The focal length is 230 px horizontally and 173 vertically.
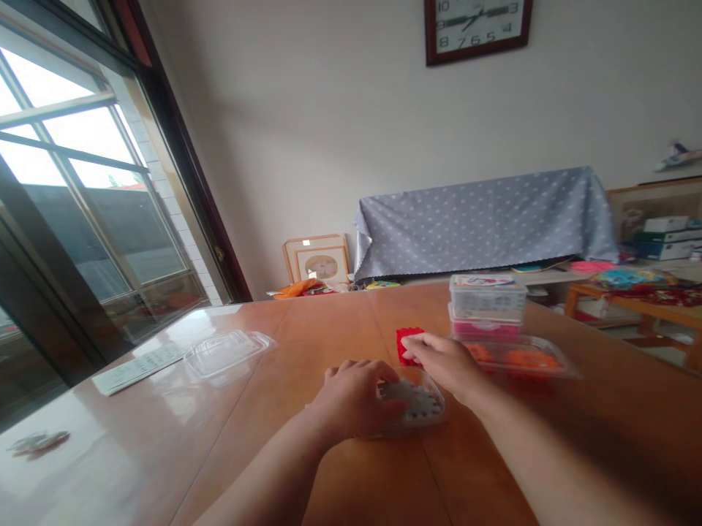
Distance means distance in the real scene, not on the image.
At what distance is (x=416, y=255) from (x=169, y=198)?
5.623 ft

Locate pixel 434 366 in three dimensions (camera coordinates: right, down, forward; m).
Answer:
(0.109, 0.183, 0.314)

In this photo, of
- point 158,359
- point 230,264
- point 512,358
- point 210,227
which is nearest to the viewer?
point 512,358

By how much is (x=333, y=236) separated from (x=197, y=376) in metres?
1.43

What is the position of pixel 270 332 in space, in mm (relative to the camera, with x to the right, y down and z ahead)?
(-240, 274, 664)

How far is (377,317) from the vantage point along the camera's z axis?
2.362ft

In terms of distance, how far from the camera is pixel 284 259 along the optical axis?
5.897 ft

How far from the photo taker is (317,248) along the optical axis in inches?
70.23

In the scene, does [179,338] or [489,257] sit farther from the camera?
[489,257]

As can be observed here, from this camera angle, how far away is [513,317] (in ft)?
1.50

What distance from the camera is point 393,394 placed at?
12.94 inches

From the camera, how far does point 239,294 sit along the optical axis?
170.8 cm

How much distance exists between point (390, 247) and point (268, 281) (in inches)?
40.42

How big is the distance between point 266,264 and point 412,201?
1199 millimetres

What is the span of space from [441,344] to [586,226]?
1.83m

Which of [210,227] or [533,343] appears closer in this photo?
[533,343]

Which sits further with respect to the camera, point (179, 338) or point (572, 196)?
point (572, 196)

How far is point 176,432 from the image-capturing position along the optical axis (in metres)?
0.36

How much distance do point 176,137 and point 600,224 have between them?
253.1cm

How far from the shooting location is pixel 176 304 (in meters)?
1.80

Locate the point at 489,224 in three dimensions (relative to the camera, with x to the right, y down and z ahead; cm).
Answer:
(84.8, -31.2, 155.3)

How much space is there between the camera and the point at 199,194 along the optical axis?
1.37 metres

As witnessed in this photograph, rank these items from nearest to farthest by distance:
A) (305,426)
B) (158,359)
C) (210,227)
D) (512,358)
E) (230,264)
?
(305,426) < (512,358) < (158,359) < (210,227) < (230,264)
